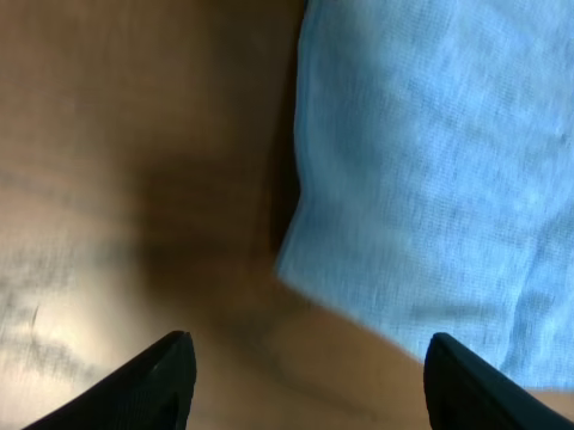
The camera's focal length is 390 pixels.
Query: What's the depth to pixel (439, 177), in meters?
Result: About 0.177 metres from the camera.
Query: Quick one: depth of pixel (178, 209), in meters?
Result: Its depth is about 0.146 metres.
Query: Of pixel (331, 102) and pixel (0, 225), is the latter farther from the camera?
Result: No
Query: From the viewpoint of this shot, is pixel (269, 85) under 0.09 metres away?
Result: No
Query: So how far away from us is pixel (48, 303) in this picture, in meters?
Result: Roughly 0.136 metres.
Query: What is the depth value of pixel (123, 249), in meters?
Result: That's 0.142 metres.
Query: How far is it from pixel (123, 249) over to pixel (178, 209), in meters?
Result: Estimated: 0.024 metres.
